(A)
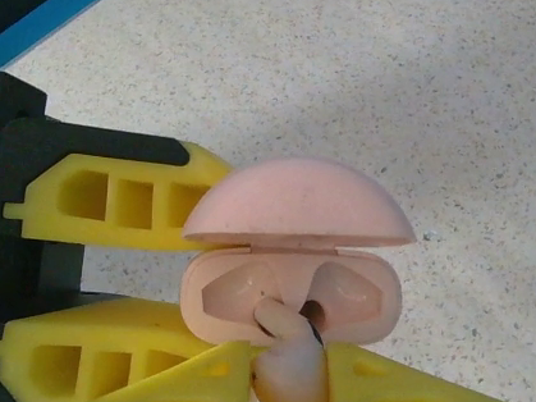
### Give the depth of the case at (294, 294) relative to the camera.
~4.2 in

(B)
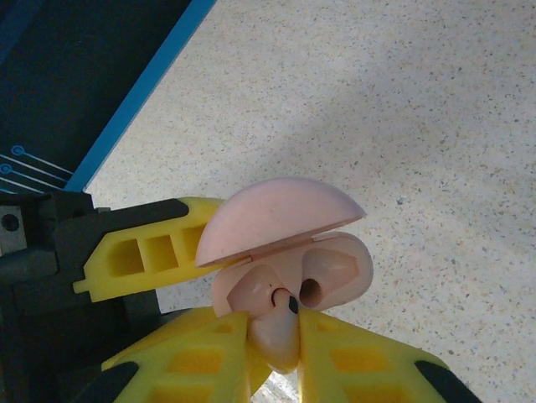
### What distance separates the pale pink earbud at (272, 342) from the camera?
~3.2 in

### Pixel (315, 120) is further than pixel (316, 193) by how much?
~12.5 in

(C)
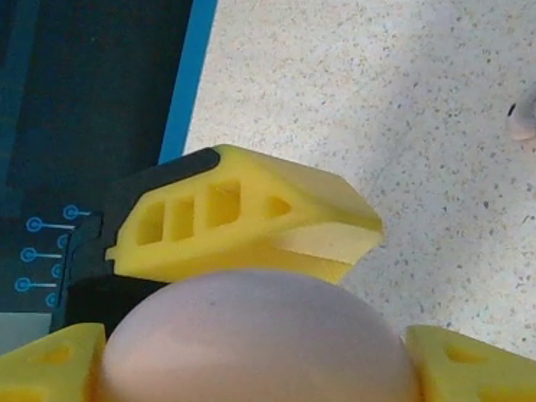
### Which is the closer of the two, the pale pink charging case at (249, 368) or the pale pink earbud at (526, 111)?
the pale pink charging case

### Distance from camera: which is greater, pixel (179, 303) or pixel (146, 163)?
pixel (146, 163)

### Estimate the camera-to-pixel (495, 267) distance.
~12.7 in

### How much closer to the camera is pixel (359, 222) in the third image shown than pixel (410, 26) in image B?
10.5 in

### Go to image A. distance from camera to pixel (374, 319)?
~4.3 in

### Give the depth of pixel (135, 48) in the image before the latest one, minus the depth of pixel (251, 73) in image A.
5.0 in

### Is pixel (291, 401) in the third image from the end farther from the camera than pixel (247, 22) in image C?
nope

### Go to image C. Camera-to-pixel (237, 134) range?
~21.7 in

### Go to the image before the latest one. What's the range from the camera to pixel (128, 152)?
~21.6 in

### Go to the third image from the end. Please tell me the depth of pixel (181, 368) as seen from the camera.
~3.2 in

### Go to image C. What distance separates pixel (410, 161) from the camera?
~14.8 in

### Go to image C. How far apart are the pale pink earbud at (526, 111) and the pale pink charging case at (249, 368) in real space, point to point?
~11.1 in

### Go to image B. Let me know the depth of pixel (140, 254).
~4.0 in

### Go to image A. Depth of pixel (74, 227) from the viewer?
~4.2 in

